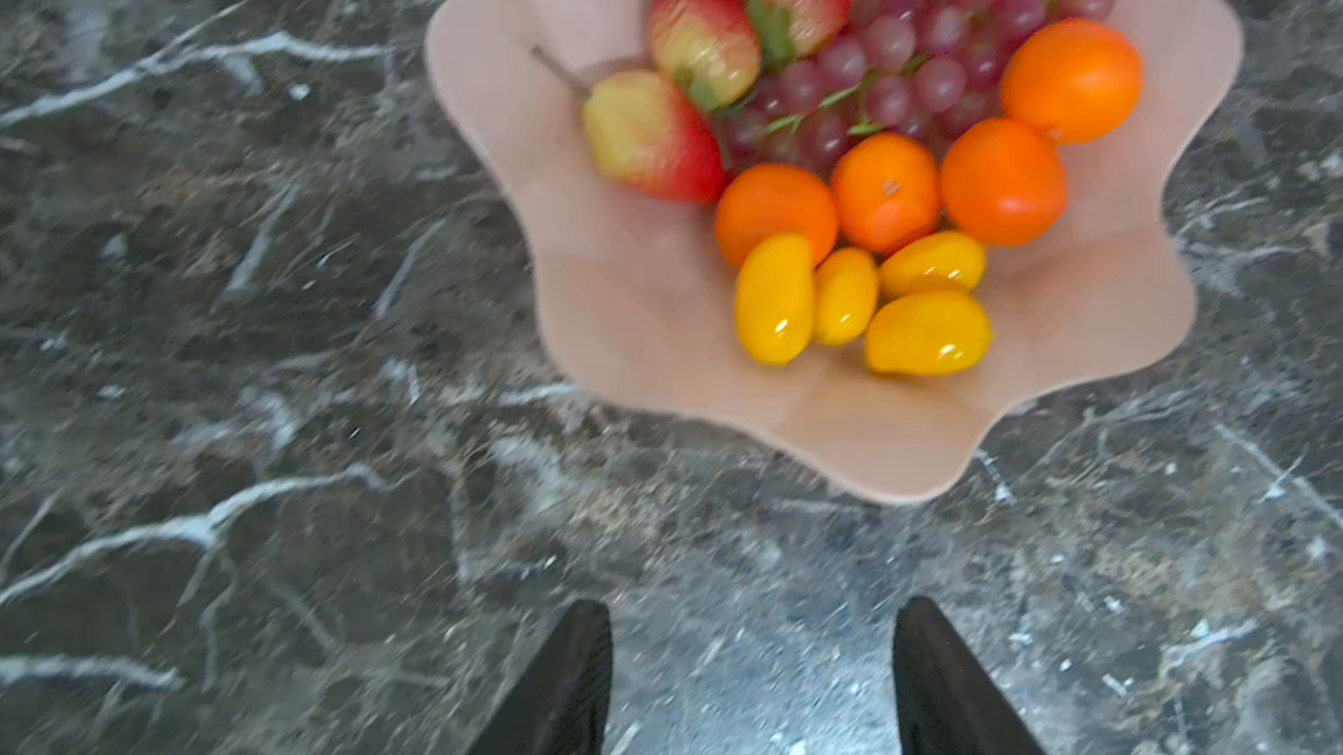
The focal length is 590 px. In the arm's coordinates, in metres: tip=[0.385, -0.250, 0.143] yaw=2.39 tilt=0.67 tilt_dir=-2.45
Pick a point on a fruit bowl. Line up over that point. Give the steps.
Fruit bowl: pixel (1084, 296)
Going straight down, the gripper lands at: (708, 519)
Offset right in the image ≈ 0.123 m
Offset up in the image ≈ 0.072 m
Image right, in the arm's axes = (cos(yaw), sin(yaw)) = (cos(2.39), sin(2.39)) = (-0.731, 0.683)
Image up, in the arm's axes = (-sin(yaw), cos(yaw)) = (-0.683, -0.731)
Move = offset right × image right + offset up × image up = 0.123 × (-0.731, 0.683) + 0.072 × (-0.683, -0.731) = (-0.139, 0.031) m
New position = tip + move = (0.385, -0.250) + (-0.139, 0.031) = (0.246, -0.219) m
Length of the move = √((-0.139)² + 0.031²) = 0.142 m
Lined up before the move (within 0.02 m)? 0.142 ≥ 0.02, so no
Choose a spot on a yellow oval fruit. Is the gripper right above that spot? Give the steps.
Yellow oval fruit: pixel (927, 332)
Going straight down, the gripper lands at: (708, 519)
Offset right in the image ≈ 0.068 m
Offset up in the image ≈ 0.059 m
Image right, in the arm's axes = (cos(yaw), sin(yaw)) = (cos(2.39), sin(2.39)) = (-0.731, 0.683)
Image up, in the arm's axes = (-sin(yaw), cos(yaw)) = (-0.683, -0.731)
Move = offset right × image right + offset up × image up = 0.068 × (-0.731, 0.683) + 0.059 × (-0.683, -0.731) = (-0.090, 0.003) m
New position = tip + move = (0.385, -0.250) + (-0.090, 0.003) = (0.295, -0.247) m
Length of the move = √((-0.090)² + 0.003²) = 0.090 m
Lined up (within 0.02 m)? 0.090 ≥ 0.02, so no
